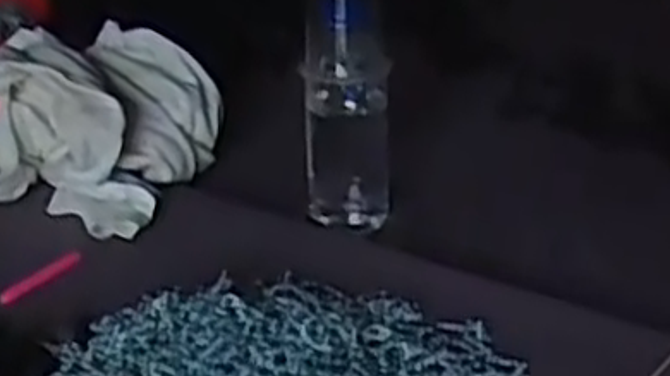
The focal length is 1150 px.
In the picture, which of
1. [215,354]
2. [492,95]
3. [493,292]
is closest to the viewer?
[215,354]

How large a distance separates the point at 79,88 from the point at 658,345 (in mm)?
421

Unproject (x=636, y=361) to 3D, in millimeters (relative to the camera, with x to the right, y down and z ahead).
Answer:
(176, 101, 670)

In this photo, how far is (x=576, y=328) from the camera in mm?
703

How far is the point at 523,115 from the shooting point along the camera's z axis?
3.332ft

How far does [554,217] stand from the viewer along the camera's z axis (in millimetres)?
851

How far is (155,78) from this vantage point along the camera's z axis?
89.0 cm

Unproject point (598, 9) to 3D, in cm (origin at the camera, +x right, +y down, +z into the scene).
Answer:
(29.1, -19.7, 126.4)

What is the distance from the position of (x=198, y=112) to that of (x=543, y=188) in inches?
10.71

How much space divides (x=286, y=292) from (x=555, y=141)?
1.037 feet

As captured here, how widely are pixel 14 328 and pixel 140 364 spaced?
0.105 metres

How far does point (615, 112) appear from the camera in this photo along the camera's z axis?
1002mm

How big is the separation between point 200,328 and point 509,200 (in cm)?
30.5

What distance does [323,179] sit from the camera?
0.871 metres

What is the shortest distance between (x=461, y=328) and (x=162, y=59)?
1.156ft

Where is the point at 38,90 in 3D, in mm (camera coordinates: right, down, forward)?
(-217, -72, 846)

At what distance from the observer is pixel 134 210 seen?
0.811 metres

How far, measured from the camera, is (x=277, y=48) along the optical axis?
3.804ft

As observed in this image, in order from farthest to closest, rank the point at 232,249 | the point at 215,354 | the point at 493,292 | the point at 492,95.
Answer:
the point at 492,95 → the point at 232,249 → the point at 493,292 → the point at 215,354

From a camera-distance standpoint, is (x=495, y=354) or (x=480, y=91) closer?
(x=495, y=354)

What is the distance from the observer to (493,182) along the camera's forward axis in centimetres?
90.1

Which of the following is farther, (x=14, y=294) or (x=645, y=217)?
(x=645, y=217)

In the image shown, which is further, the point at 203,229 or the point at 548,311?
the point at 203,229
